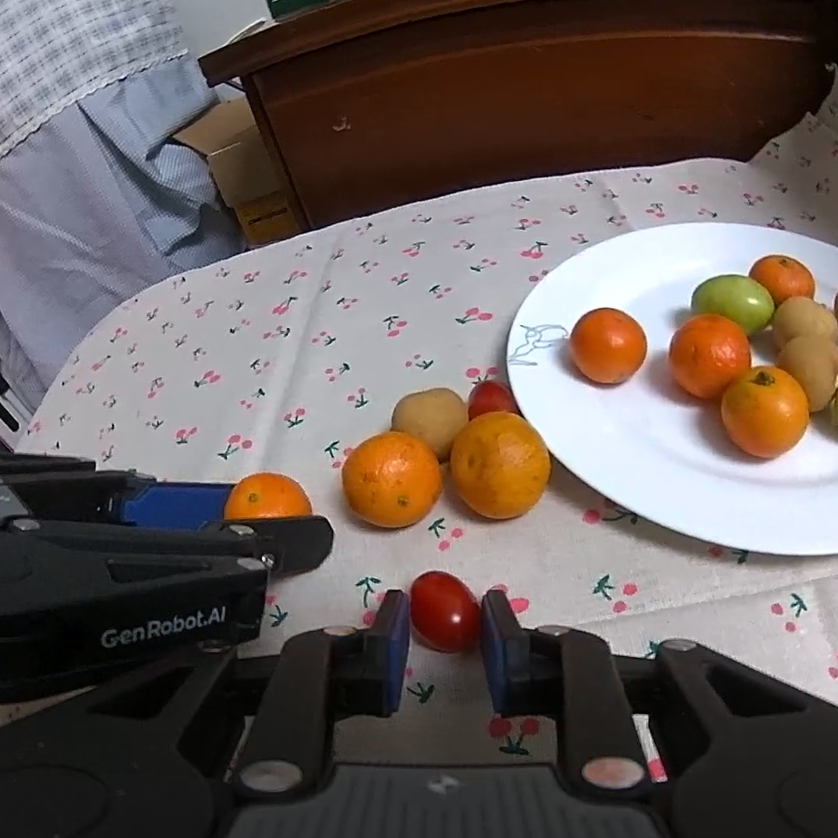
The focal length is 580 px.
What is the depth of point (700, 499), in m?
0.167
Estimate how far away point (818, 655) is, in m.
0.132
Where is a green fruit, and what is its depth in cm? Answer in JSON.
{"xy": [737, 298], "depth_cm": 20.6}
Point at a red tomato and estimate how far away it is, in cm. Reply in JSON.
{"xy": [442, 604], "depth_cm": 14.9}
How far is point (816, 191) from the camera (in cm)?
28.6
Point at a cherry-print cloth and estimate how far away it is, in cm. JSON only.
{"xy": [274, 358], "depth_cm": 29.9}
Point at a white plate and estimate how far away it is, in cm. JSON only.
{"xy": [654, 449], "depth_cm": 19.0}
